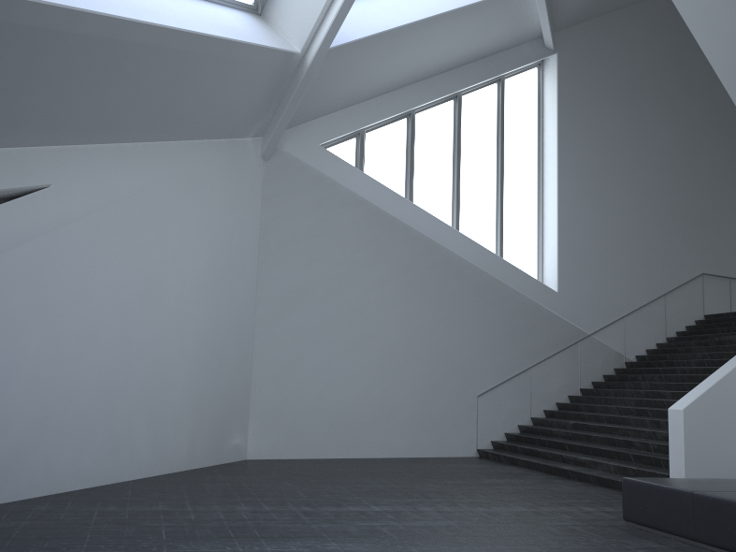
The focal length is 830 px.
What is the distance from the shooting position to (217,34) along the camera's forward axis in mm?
11378

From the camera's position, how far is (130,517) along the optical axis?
8.45 meters

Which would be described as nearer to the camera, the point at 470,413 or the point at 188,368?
the point at 188,368

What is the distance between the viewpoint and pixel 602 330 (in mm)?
20045

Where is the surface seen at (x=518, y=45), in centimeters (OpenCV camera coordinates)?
(356, -545, 1949)

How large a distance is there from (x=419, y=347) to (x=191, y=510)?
28.7ft

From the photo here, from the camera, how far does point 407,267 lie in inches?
680

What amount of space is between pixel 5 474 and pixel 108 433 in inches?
77.0

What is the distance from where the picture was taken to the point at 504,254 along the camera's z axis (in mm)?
19468

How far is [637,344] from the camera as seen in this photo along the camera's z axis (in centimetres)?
2063

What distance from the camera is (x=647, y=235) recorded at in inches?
835

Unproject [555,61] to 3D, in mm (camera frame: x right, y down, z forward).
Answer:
(4588, -5243, 20175)

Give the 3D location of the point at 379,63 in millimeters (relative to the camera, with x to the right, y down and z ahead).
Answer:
(220, -4174, 16140)

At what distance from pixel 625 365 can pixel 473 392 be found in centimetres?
470

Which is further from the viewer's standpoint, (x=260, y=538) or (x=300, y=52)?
(x=300, y=52)

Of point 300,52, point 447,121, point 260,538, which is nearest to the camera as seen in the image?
point 260,538

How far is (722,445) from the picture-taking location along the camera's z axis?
39.0 feet

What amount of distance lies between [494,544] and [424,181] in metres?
11.6

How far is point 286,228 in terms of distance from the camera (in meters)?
15.9

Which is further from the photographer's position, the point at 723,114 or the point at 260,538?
the point at 723,114

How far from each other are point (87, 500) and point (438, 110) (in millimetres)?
12255

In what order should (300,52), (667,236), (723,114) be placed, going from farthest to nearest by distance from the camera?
(723,114)
(667,236)
(300,52)

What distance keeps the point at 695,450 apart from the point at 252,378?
7.60 metres
